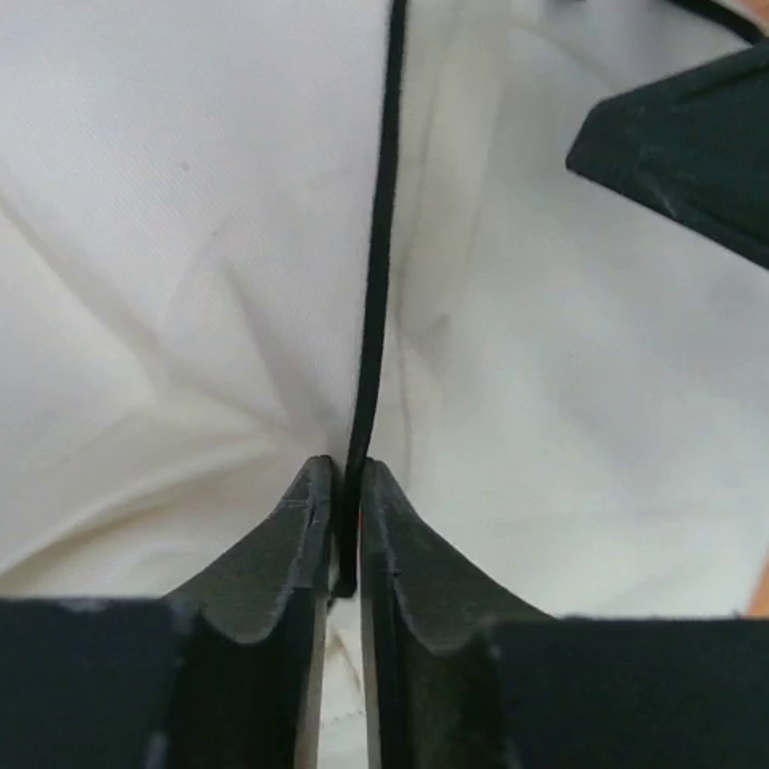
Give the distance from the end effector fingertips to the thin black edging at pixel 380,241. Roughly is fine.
Distance is 9 cm.
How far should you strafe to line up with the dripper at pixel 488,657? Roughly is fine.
I can't see the dripper here.
